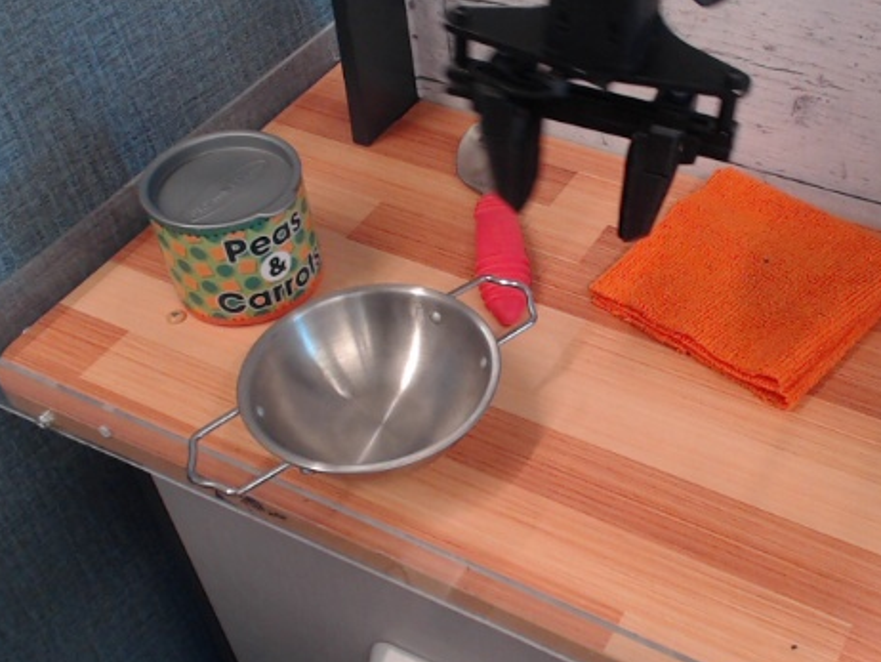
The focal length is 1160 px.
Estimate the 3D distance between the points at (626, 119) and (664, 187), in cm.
2.6
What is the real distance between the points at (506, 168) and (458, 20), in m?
0.05
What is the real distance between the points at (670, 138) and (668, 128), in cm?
0.3
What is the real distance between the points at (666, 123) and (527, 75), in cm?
5.3
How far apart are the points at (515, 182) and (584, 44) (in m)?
0.06
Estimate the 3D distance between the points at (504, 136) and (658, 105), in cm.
5.4
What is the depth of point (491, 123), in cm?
39.2
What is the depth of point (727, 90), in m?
0.37
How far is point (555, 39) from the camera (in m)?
0.37
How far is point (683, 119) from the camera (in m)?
0.38
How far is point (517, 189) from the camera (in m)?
0.41
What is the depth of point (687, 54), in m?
0.38
